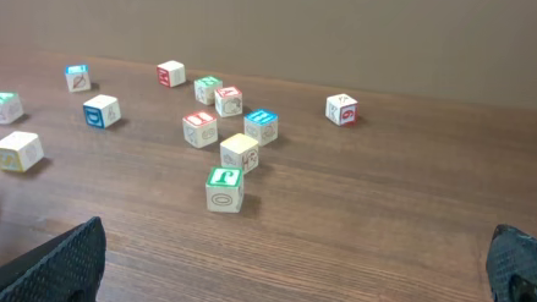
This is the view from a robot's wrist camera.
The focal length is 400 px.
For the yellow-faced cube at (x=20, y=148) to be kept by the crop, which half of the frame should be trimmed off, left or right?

Right

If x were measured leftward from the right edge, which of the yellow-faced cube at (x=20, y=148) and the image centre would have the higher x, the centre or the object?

The object

